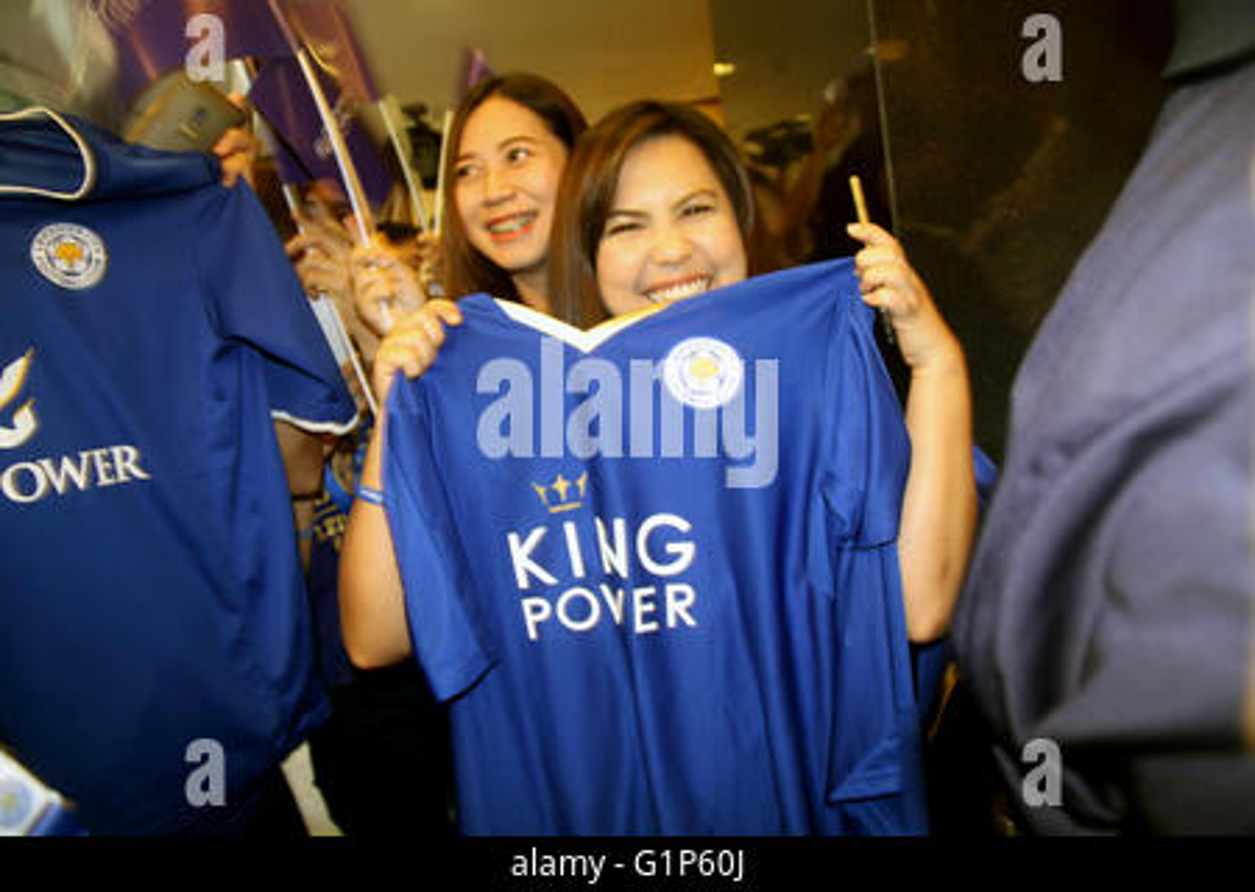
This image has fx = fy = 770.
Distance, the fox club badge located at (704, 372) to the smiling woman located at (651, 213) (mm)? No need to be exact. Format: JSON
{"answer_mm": 192}
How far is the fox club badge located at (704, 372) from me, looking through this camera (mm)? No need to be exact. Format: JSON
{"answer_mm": 690}
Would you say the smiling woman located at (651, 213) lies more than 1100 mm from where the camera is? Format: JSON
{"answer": false}
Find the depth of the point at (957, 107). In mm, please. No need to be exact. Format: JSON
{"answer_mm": 985}
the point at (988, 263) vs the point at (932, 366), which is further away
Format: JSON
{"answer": "point at (988, 263)"}
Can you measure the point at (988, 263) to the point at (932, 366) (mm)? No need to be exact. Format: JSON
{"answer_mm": 424}
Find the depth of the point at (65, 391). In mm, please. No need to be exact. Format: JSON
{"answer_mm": 754}
